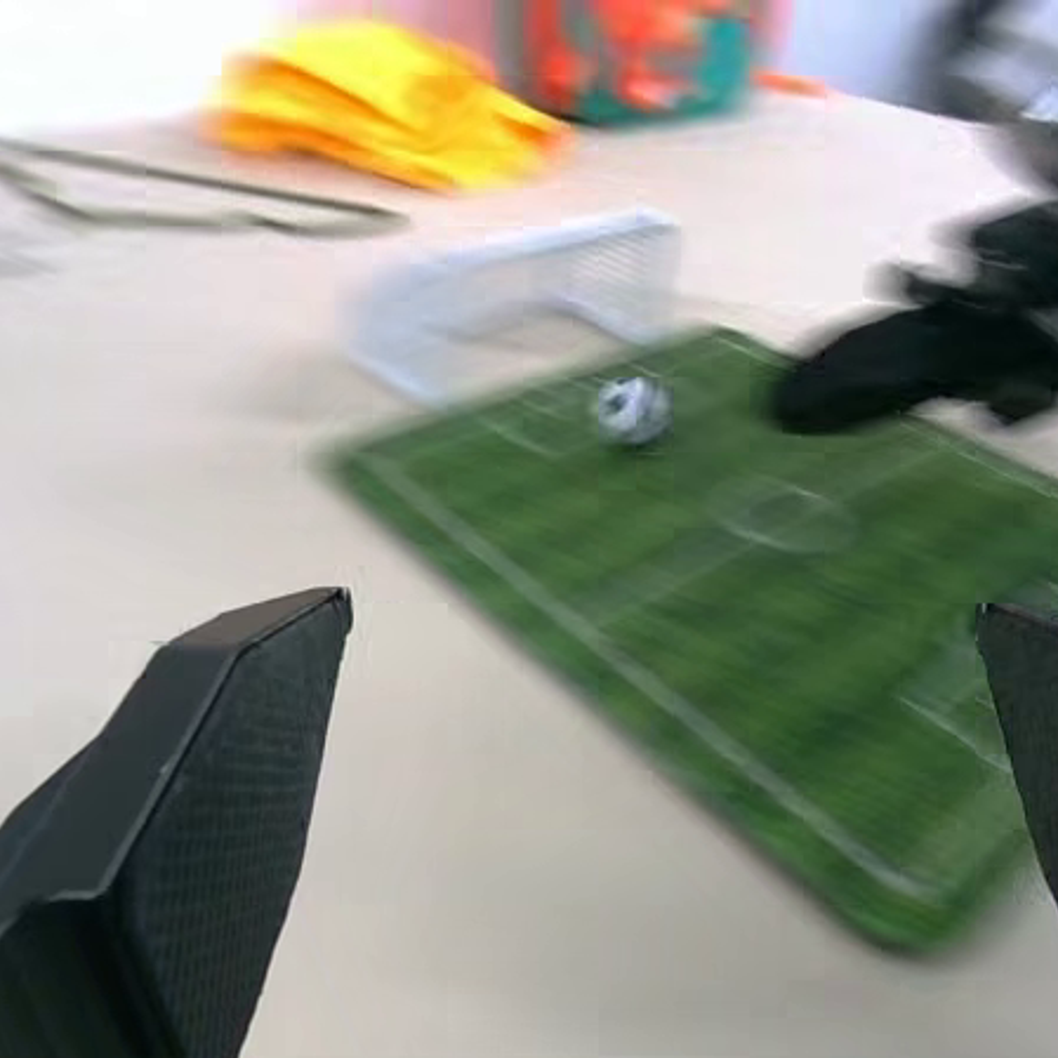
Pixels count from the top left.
Would you mind estimating how wide the soccer ball @ [632, 411] is?
Approx. 2.7cm.
please estimate depth for the soccer ball @ [632, 411]
Approx. 31.8cm.
